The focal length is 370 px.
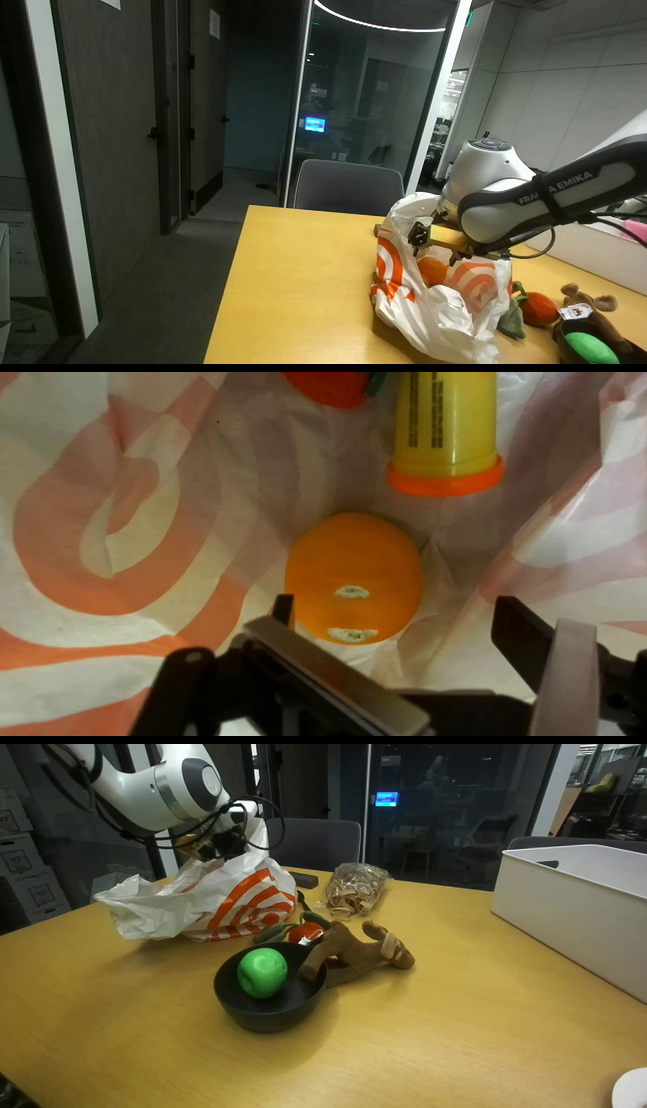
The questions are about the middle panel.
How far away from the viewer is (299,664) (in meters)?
0.095

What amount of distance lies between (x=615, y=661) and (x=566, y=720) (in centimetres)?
5.5

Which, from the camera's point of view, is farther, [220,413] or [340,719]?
[220,413]

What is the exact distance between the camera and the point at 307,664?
0.094 metres

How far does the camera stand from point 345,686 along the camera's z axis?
0.087 metres

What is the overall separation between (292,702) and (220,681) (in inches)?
1.02

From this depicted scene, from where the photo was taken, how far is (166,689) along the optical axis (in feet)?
0.296

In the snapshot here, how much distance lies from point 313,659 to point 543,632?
0.276 feet

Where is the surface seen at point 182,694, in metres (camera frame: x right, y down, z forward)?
(-0.034, 0.033, 0.088)

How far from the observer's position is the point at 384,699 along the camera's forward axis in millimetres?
81

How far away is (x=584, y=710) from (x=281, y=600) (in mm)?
100

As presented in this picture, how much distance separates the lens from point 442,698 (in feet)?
0.303

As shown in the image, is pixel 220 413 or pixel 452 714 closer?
pixel 452 714

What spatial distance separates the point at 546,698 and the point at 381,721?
0.040 meters

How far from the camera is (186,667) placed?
0.098 meters

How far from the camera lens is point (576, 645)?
0.368 ft

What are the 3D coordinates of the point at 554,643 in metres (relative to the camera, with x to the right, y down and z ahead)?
(0.070, 0.027, 0.113)

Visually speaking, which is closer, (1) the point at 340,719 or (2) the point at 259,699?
(1) the point at 340,719

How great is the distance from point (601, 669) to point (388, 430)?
0.133m

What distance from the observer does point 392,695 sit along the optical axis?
82 millimetres

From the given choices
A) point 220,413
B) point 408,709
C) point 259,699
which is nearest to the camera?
point 408,709

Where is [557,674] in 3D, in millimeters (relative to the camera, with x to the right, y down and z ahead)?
(59, 30, 94)

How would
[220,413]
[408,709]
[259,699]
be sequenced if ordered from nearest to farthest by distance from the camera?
[408,709], [259,699], [220,413]
